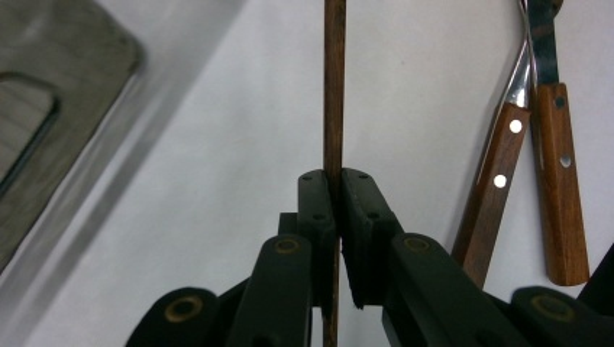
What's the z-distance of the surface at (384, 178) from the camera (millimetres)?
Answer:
154 millimetres
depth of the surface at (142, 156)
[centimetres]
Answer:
14.6 centimetres
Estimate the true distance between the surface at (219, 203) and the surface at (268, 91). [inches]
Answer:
2.3 inches
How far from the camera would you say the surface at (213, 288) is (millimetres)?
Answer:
150 millimetres
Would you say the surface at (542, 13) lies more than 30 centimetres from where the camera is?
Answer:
no
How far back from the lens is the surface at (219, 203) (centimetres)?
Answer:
14.9 centimetres
